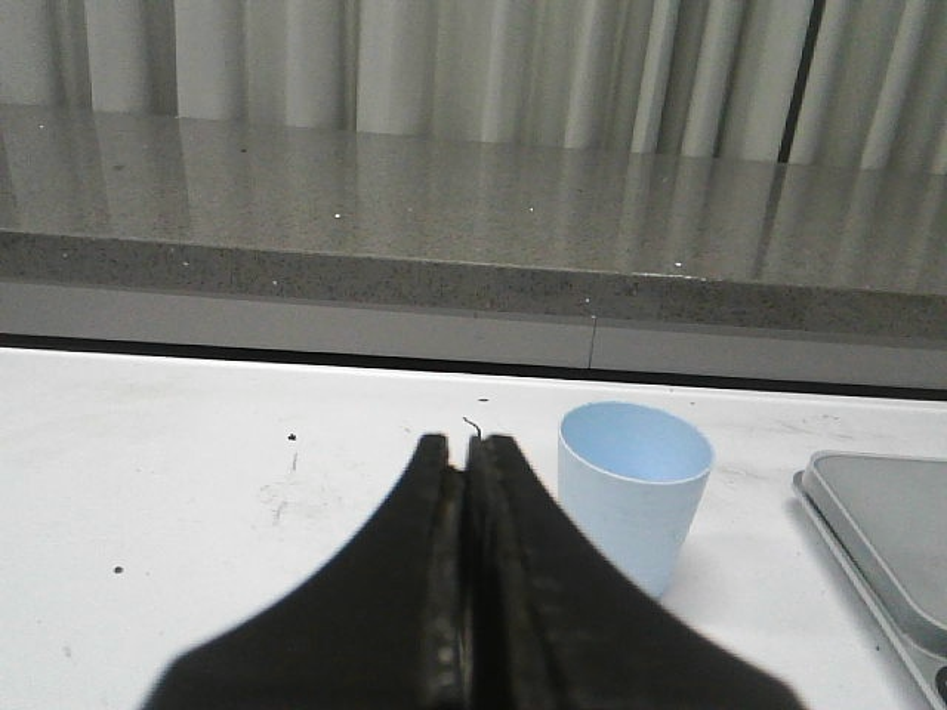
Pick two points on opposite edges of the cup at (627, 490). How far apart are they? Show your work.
True span ~ 6.6 cm
Edges: (559, 464), (692, 516)
Span in pixels = sqrt((692 - 559)**2 + (516 - 464)**2) = 143 px
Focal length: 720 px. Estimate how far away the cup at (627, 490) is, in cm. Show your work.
Distance = focal length * true span / span in pixels = 720 * 6.6 / 143 = 33.2 cm
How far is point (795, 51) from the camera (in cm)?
97.8
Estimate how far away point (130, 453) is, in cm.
45.8
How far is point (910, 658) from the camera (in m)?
0.323
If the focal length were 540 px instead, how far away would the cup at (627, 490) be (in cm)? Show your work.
Distance = focal length * true span / span in pixels = 540 * 6.6 / 143 = 24.9 cm
